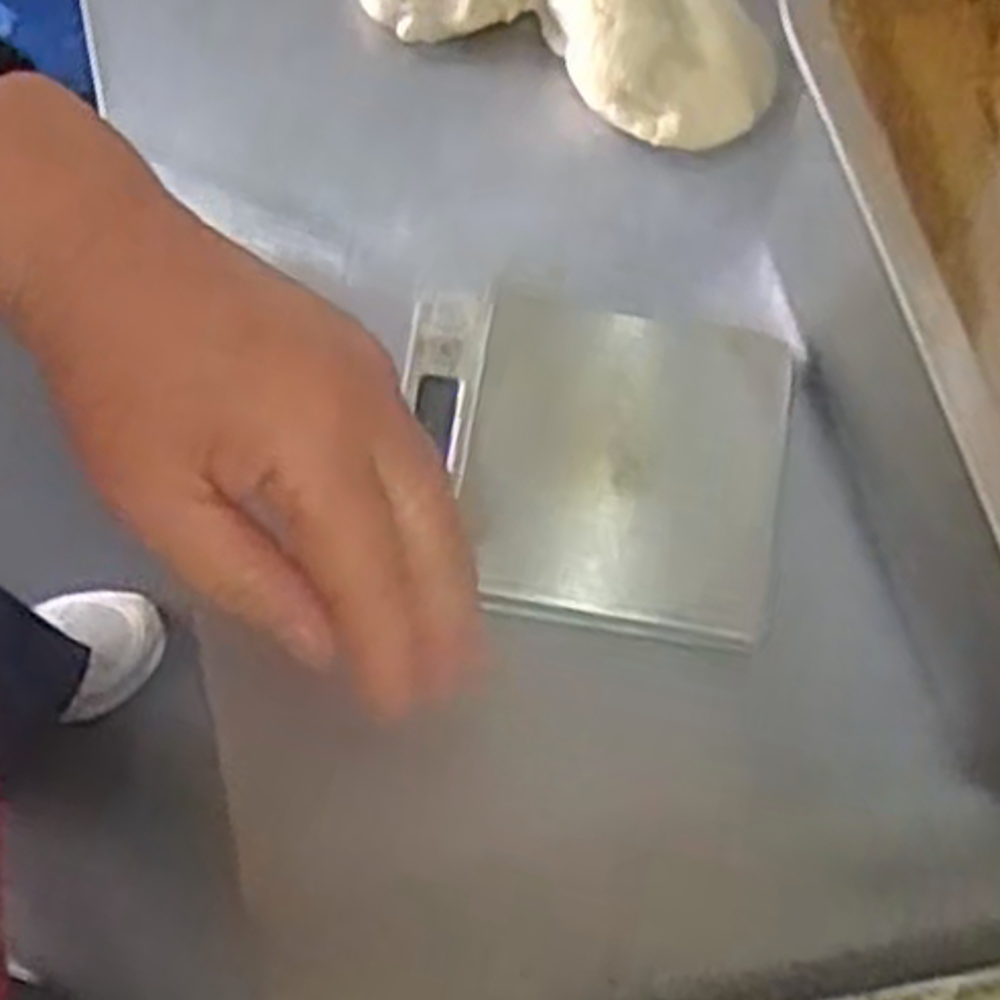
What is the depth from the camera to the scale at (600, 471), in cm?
48.0
